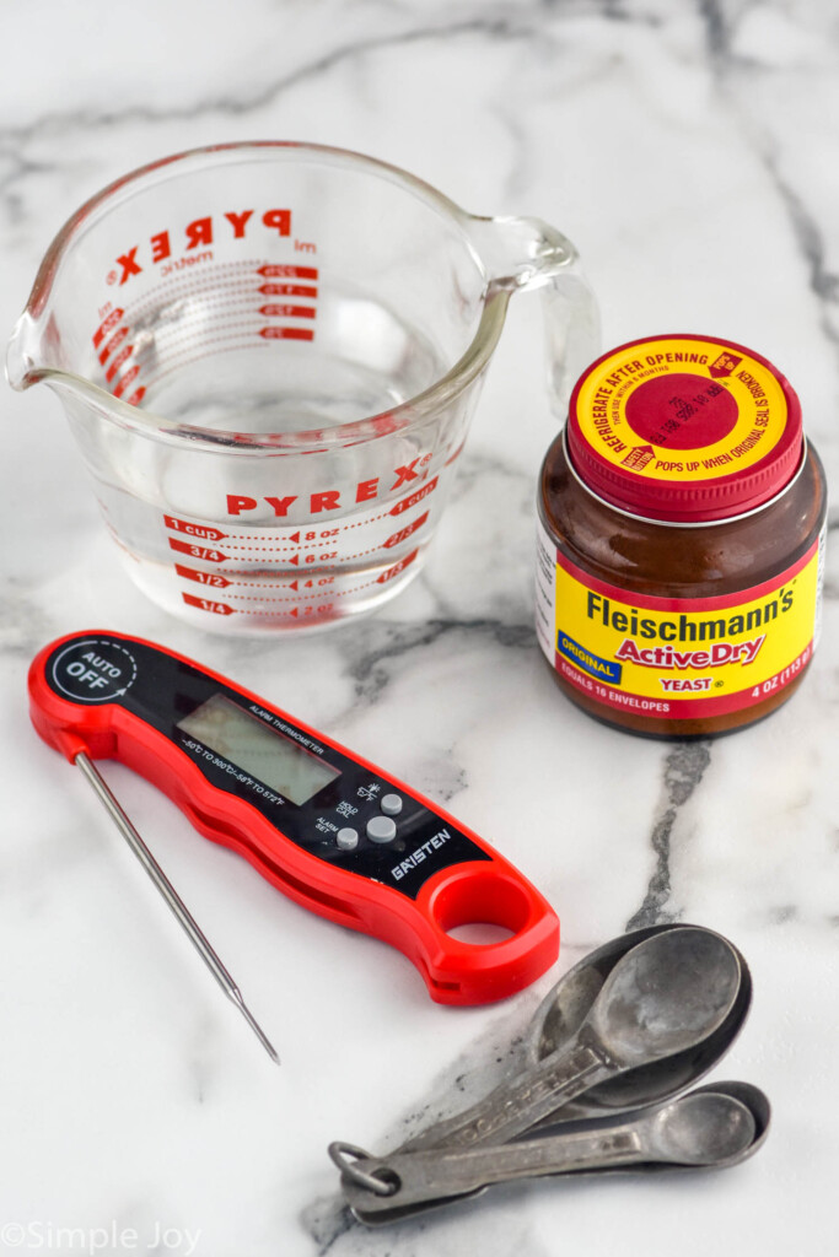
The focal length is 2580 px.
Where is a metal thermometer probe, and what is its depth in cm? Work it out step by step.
Location: (172, 899)
Opposite edges: (80, 753), (278, 1062)
Span in pixels = √((278 - 80)² + (1062 - 753)²) = 367 px
Actual span ≈ 8.6 cm
Depth = focal length · actual span / span in pixels = 2580 · 8.6 / 367 = 60.5 cm
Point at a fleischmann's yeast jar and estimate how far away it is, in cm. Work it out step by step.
Location: (679, 539)
Opposite edges: (676, 735), (687, 335)
Span in pixels = √((687 - 676)² + (735 - 335)²) = 400 px
Actual span ≈ 9.3 cm
Depth = focal length · actual span / span in pixels = 2580 · 9.3 / 400 = 60.0 cm
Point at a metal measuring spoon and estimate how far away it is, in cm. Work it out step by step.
Location: (569, 1154)
Opposite edges: (347, 1192), (769, 1112)
Span in pixels = √((769 - 347)² + (1192 - 1112)²) = 430 px
Actual span ≈ 9.2 cm
Depth = focal length · actual span / span in pixels = 2580 · 9.2 / 430 = 55.2 cm
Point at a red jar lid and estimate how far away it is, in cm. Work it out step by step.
Location: (683, 429)
Opposite edges: (570, 421), (801, 436)
Span in pixels = √((801 - 570)² + (436 - 421)²) = 231 px
Actual span ≈ 5.3 cm
Depth = focal length · actual span / span in pixels = 2580 · 5.3 / 231 = 59.2 cm
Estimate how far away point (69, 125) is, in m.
0.811
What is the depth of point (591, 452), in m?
0.590
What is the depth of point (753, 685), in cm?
61.9
